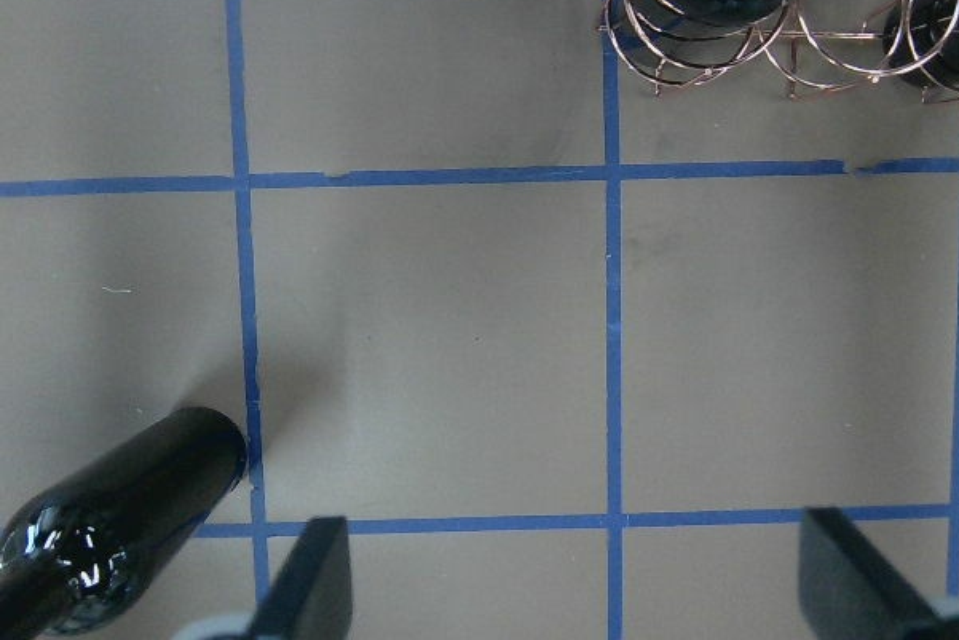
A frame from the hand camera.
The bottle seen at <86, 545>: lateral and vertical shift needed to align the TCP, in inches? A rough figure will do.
left by 8 inches / down by 4 inches

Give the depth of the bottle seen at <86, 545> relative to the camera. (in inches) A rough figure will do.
approximately 13 inches

